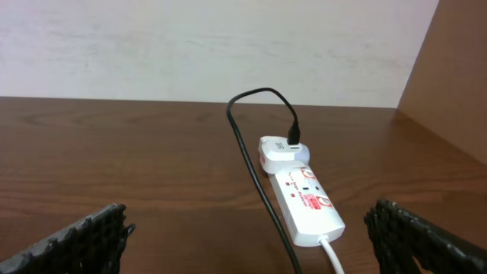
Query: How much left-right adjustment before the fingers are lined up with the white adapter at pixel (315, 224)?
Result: 8 centimetres to the right
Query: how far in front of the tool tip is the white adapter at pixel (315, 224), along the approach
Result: 14 centimetres
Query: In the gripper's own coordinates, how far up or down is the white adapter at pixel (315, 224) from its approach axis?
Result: 14 centimetres down
